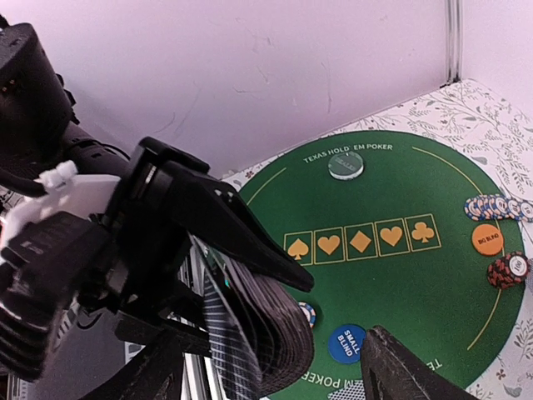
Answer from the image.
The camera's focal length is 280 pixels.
1. Exchanging the orange disc at x=487, y=237 with the blue disc at x=345, y=345, does the blue disc at x=345, y=345 travel toward the image's right or left side?
right
2. To grab the orange disc at x=487, y=237, should the operator jog the gripper to the right or left, as seen in the camera image?
right
3. Suppose the blue disc at x=345, y=345 and the green round disc at x=345, y=166 were aligned directly in front of the lens, one behind the other. Which would be hidden, the green round disc at x=345, y=166 or the blue disc at x=345, y=345?
the green round disc
4. Suppose scene points in front of the lens get negative z values. Which object's z is the maximum of the two, the blue disc at x=345, y=345 or the green round disc at x=345, y=166?
the blue disc
5. Discarding the one that sits lower in the picture, which of the orange disc at x=487, y=237 or the green round disc at x=345, y=166 is kept?
the green round disc
